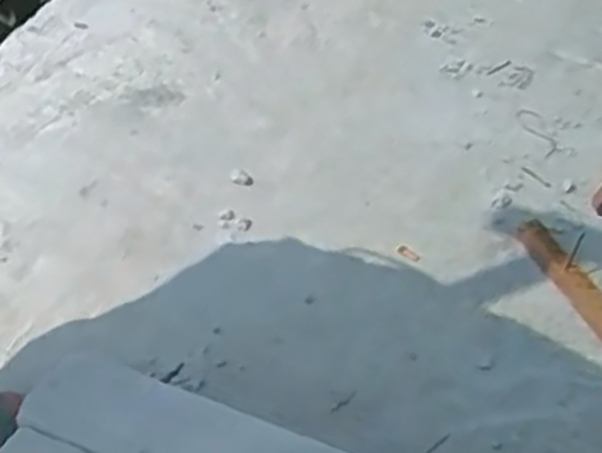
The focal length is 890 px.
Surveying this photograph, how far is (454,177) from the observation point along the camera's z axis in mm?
1119

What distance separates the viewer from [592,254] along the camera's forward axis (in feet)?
3.370

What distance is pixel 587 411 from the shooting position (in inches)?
33.83

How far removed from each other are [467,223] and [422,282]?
10.6 cm

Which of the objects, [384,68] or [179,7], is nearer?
[384,68]

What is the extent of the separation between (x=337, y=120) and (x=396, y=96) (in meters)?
0.102

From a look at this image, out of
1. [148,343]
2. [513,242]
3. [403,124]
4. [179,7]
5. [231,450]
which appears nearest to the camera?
[231,450]

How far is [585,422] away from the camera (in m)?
0.848

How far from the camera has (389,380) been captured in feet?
2.945

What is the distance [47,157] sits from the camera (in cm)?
116.3

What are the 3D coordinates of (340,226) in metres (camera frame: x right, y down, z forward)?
(0.046, 0.000, 1.040)

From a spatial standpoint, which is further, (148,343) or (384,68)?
(384,68)

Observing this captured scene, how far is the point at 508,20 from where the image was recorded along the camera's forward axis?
1375mm

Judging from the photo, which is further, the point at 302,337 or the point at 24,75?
the point at 24,75

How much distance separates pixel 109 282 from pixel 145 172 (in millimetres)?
186

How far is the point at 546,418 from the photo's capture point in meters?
0.854

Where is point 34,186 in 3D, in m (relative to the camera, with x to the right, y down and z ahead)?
(-0.337, -0.050, 1.121)

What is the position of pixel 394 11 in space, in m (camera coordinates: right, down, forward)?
(0.143, -0.330, 1.383)

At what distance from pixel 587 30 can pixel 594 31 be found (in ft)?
0.039

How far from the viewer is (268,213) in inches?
41.91

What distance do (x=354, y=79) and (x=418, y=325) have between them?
0.449 meters

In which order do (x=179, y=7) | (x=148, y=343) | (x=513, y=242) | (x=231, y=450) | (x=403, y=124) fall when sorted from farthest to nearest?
(x=179, y=7) → (x=403, y=124) → (x=513, y=242) → (x=148, y=343) → (x=231, y=450)

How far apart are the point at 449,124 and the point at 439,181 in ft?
0.420
